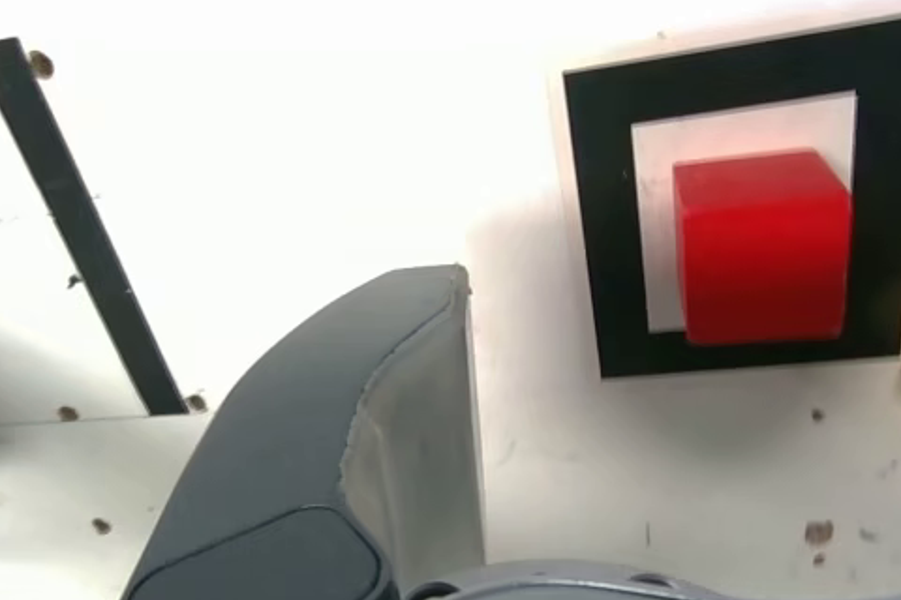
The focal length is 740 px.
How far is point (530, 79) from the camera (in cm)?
21.5
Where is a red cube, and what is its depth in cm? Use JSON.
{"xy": [763, 222], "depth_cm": 18.4}
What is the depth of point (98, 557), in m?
0.364
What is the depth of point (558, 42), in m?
0.208
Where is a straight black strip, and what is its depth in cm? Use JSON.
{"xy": [0, 59], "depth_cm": 24.0}
